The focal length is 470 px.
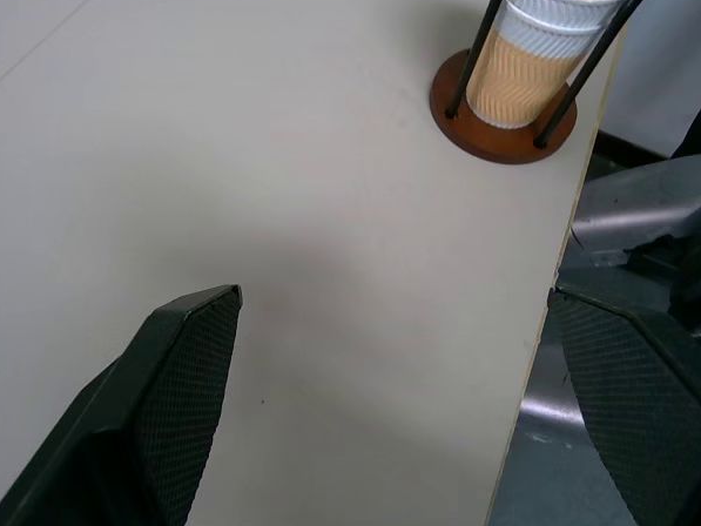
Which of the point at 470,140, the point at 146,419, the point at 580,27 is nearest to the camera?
the point at 146,419

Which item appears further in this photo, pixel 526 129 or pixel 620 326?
pixel 526 129

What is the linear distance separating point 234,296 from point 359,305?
16.4 cm

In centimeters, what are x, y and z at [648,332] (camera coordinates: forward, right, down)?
(7.4, 4.8, 1.1)

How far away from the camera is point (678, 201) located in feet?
1.668

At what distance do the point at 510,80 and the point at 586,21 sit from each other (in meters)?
0.056

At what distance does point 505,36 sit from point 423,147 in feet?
0.271

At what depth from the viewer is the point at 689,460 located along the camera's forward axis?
0.205 feet

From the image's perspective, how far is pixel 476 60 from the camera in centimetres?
28.3

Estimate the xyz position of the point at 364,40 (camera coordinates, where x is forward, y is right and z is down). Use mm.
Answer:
(350, 11, -168)

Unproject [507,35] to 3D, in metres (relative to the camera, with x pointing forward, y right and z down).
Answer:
(0.256, 0.087, -0.126)

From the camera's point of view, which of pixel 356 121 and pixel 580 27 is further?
pixel 356 121

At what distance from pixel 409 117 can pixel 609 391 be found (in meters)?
0.272

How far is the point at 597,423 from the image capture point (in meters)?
0.085

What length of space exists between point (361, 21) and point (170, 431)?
360 mm

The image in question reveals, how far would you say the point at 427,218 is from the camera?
291 mm

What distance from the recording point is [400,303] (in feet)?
0.869

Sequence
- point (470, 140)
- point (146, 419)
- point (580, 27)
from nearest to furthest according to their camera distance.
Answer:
point (146, 419) → point (580, 27) → point (470, 140)

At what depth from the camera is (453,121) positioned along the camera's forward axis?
0.315 metres

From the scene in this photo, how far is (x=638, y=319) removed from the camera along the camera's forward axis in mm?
77

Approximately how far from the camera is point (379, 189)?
0.978 ft

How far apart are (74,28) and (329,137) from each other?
8.55 inches
